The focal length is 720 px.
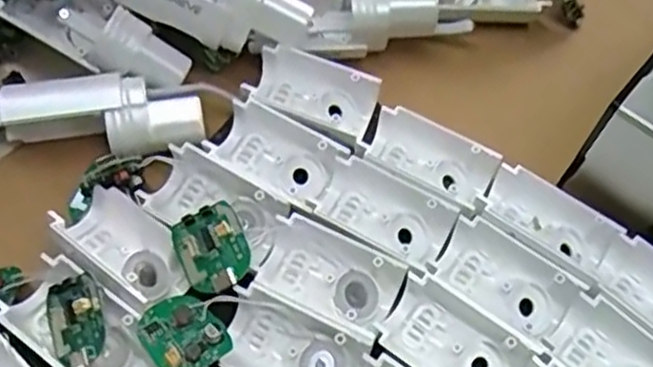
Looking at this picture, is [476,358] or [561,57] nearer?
[476,358]

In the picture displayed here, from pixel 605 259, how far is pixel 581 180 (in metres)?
0.04

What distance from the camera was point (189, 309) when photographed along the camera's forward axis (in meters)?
0.28

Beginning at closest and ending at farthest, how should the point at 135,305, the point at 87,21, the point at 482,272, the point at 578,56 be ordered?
the point at 135,305, the point at 482,272, the point at 87,21, the point at 578,56

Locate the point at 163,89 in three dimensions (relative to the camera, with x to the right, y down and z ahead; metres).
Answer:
(-0.077, -0.044, 0.341)

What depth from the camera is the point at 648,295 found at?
306mm

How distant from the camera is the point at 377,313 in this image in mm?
299

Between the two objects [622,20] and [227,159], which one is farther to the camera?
[622,20]

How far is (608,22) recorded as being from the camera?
0.39m

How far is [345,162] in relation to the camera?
0.32 meters

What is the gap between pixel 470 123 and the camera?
1.279 ft

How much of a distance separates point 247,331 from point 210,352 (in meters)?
0.03

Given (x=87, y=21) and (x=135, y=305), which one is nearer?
(x=135, y=305)

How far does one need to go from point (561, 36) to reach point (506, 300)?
16.7 centimetres

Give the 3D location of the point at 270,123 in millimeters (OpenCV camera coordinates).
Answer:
(-26, -28, 331)

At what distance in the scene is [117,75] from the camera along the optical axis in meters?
0.33

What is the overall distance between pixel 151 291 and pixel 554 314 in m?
0.17

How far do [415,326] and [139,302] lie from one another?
111 mm

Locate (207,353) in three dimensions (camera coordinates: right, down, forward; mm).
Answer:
(-44, 63, 269)

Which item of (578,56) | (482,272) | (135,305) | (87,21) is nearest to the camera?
(135,305)

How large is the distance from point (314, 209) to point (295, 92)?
72 millimetres

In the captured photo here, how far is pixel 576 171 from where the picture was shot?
318mm

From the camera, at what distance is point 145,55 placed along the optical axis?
33.6 cm
